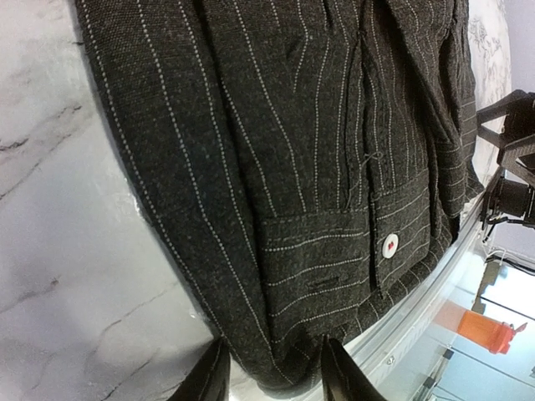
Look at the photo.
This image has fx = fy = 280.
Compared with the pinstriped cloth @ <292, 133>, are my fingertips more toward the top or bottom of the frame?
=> The fingertips are closer to the bottom edge than the pinstriped cloth @ <292, 133>.
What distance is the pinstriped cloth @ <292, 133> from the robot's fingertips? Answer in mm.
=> Around 75 millimeters, I'd say.
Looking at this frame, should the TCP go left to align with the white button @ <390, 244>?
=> no
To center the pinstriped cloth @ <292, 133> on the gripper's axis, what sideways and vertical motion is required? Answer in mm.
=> Go 5 millimeters right and 74 millimeters up.
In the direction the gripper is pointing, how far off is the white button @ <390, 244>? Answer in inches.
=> 1.5 inches from the fingertips.
